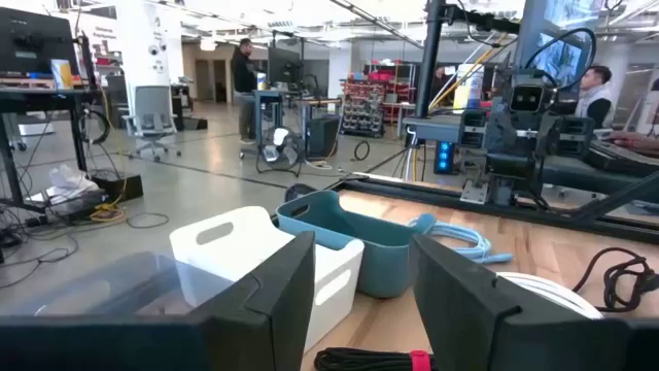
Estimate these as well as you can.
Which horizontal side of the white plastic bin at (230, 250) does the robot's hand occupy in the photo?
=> Right
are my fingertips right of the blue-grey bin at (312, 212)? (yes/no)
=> Yes
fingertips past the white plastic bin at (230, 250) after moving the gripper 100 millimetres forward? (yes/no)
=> No
